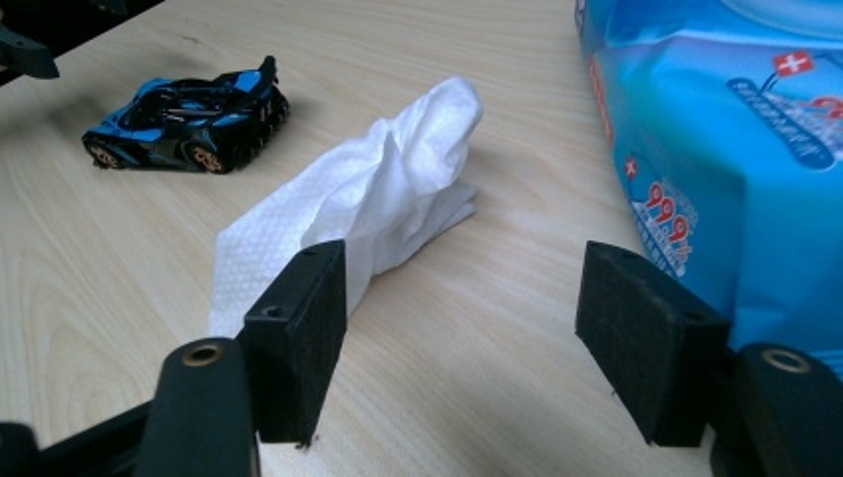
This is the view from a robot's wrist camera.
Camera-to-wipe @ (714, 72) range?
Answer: Somewhere near 0.111m.
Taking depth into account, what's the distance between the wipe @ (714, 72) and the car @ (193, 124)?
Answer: It comes to 0.235m.
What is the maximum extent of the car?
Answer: My estimate is 0.132m.
